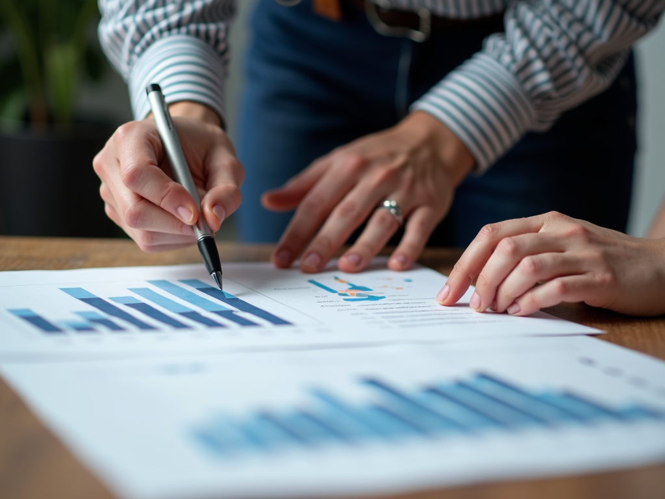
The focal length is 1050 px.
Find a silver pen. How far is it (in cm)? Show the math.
Location: (184, 179)
Edges: (151, 85), (221, 286)
Apparent span = √((221 − 151)² + (286 − 85)²) = 213 px
Real span ≈ 13.2 cm
Distance from the camera = focal length × real span ÷ apparent span = 1050 × 13.2 ÷ 213 = 65.1 cm
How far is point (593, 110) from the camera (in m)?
0.889
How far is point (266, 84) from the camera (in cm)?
95.4
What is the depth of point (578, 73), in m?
0.782
